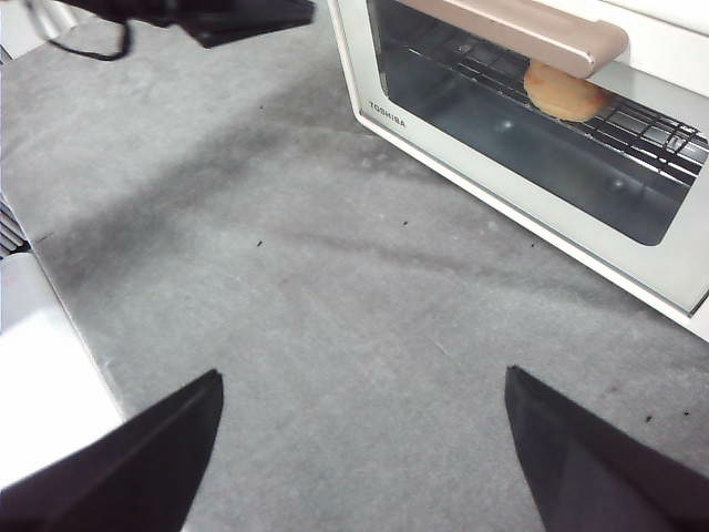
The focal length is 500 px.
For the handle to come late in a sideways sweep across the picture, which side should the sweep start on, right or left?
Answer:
left
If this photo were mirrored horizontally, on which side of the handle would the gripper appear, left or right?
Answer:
right
